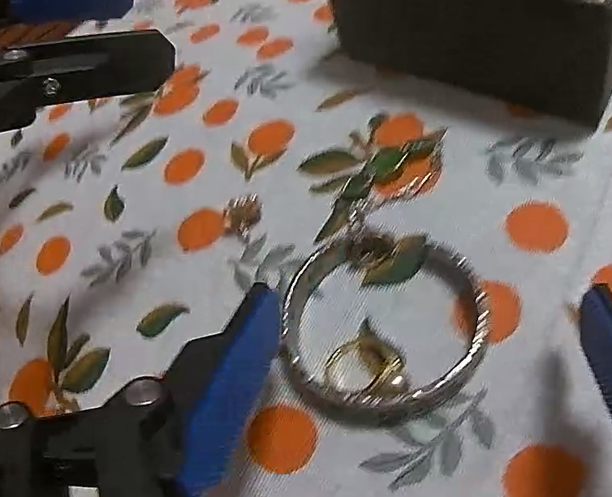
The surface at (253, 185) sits 20 cm from the camera.
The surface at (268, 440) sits 14 cm from the camera.
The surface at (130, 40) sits 13 cm from the camera.
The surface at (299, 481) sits 13 cm from the camera.
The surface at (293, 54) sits 25 cm from the camera.
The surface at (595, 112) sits 16 cm from the camera.
